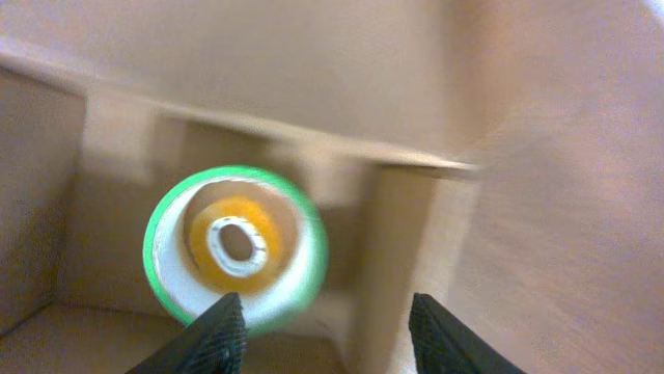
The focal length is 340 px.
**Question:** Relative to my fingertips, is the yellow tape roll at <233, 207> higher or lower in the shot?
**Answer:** higher

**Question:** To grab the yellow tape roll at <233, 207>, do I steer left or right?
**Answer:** left

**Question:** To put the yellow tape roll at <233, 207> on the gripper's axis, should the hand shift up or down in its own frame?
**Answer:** down

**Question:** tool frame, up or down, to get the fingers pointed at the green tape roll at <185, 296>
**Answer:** down

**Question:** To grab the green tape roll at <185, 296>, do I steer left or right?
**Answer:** left

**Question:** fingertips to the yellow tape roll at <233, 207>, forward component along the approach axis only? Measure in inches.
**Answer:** 4.7

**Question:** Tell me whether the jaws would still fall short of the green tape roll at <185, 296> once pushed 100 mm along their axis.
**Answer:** no

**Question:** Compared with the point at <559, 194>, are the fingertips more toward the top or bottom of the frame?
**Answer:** bottom

